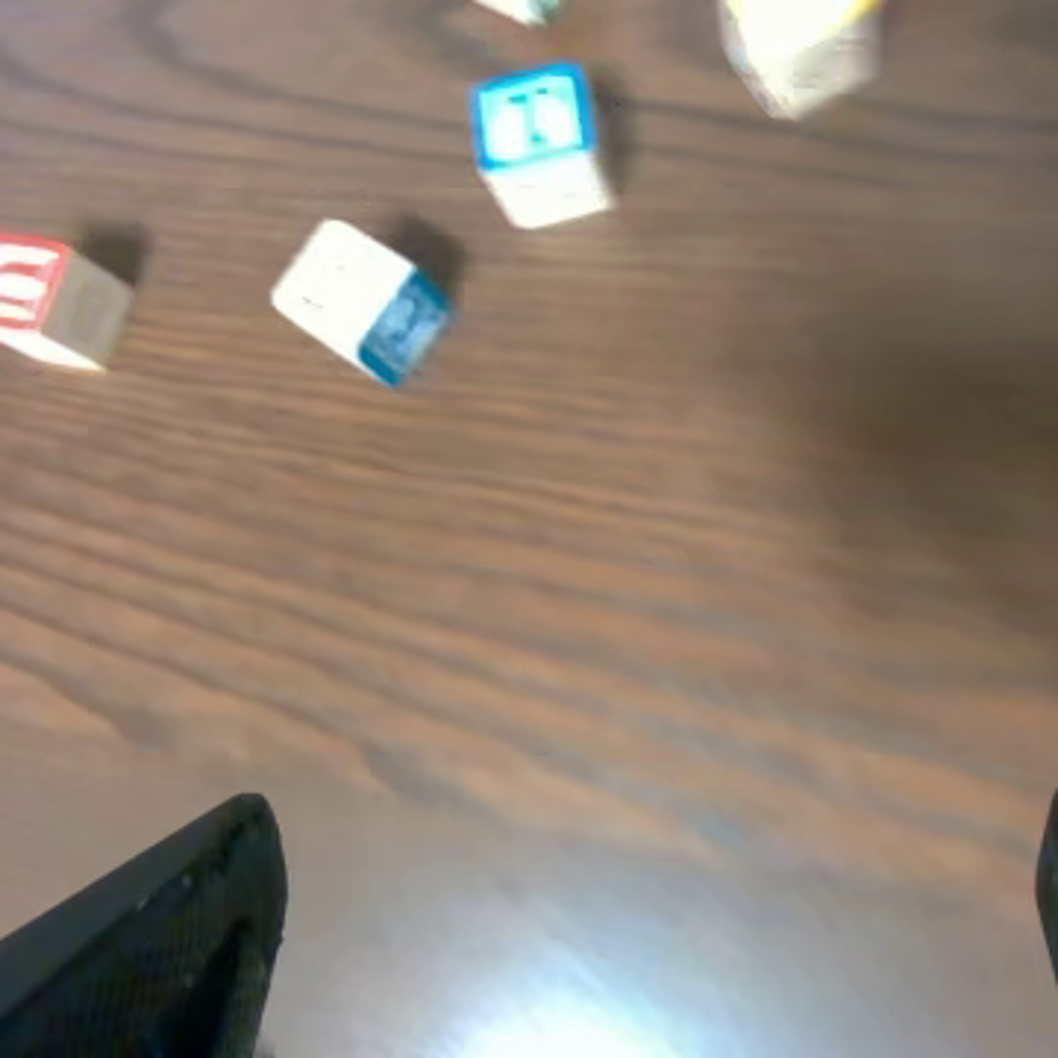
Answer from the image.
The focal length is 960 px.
The real width of the white block located at (530, 107) is roughly 3.4cm.
Along the camera's viewing axis, the white block located at (530, 107) is 26.3cm out.
